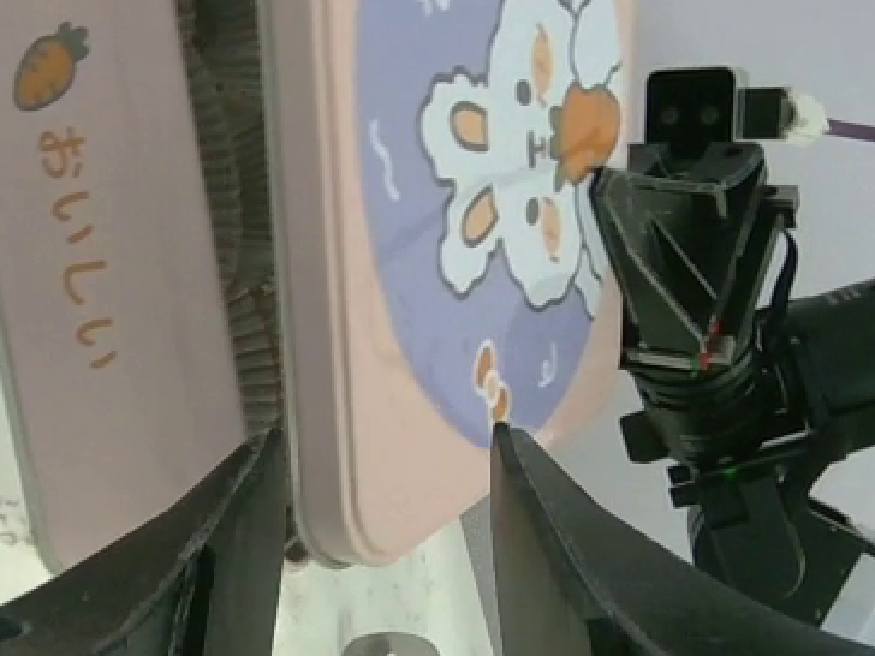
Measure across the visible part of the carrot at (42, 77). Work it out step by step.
Actual size ≈ 2.1 cm
Edges: (26, 109), (71, 24)
Size in pixels = √((71 − 26)² + (109 − 24)²) = 96 px
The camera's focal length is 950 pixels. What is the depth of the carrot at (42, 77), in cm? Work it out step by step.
Depth = focal length × actual size ÷ size in pixels = 950 × 2.1 ÷ 96 = 20.8 cm
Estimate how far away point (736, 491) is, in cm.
41.0
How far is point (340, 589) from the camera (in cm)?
39.4
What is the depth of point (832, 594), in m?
0.40
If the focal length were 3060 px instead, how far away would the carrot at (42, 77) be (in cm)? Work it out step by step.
Depth = focal length × actual size ÷ size in pixels = 3060 × 2.1 ÷ 96 = 66.9 cm
